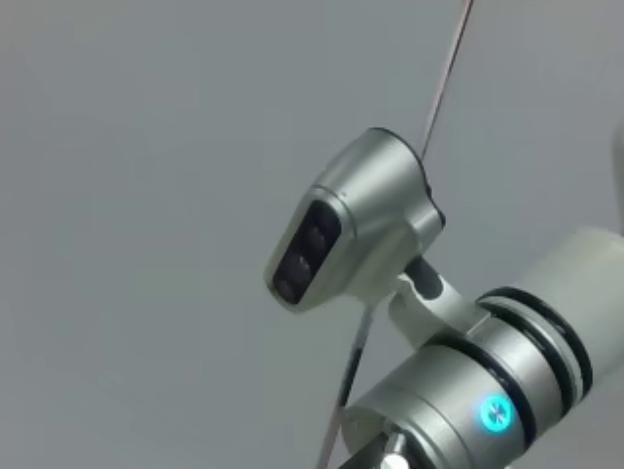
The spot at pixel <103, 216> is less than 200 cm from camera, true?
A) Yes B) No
A) Yes
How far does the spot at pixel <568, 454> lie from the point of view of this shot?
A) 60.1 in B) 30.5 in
B) 30.5 in
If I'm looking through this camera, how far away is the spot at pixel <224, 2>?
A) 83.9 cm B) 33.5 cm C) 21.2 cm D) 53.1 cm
A) 83.9 cm
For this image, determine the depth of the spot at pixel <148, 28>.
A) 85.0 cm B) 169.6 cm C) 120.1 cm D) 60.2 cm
A) 85.0 cm
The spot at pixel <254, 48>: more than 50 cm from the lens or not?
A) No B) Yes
B) Yes
